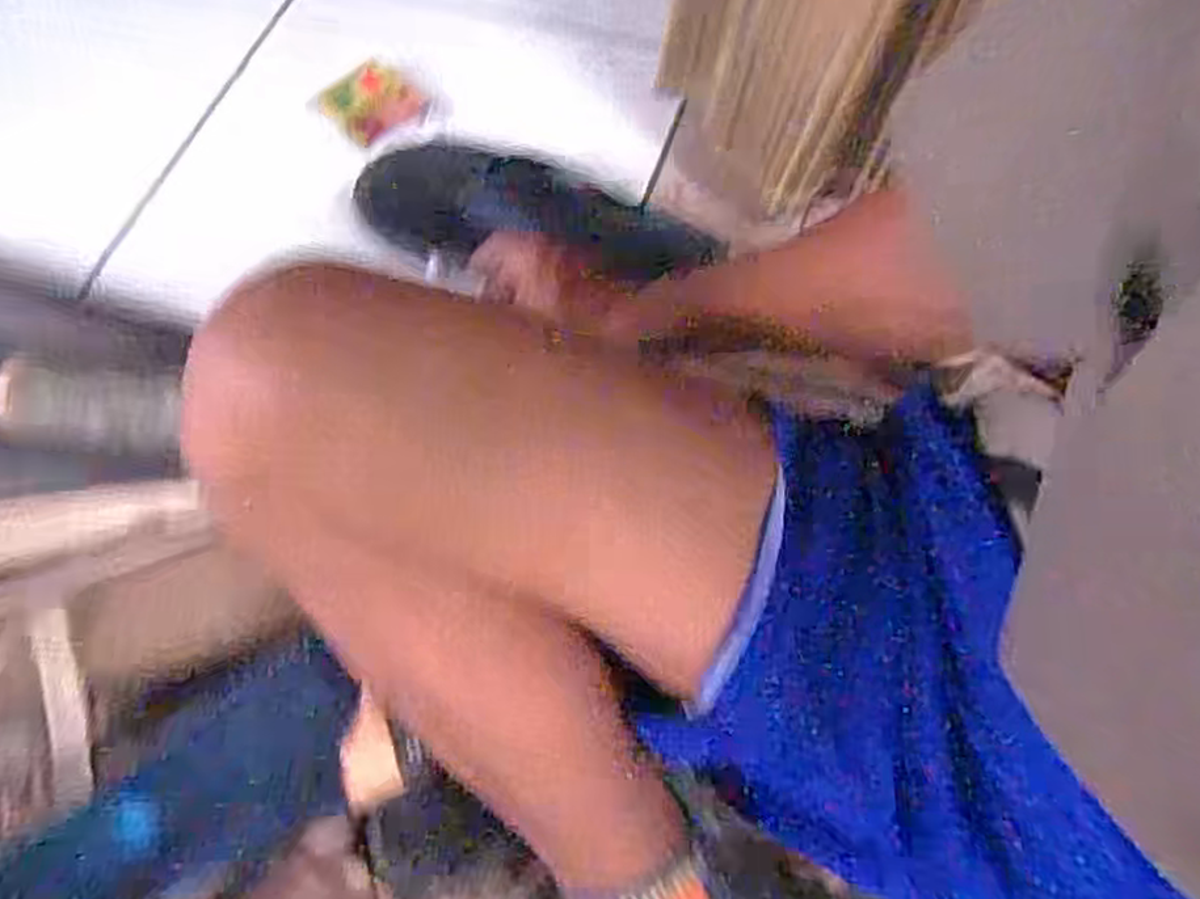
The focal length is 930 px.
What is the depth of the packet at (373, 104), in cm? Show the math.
Edges: (338, 128), (413, 77)
Physical size: about 7.7 cm
Size in the image = sqrt((413 - 338)^2 + (128 - 77)^2) = 91 px
Distance = focal length * physical size / size in the image = 930 * 7.7 / 91 = 78.7 cm
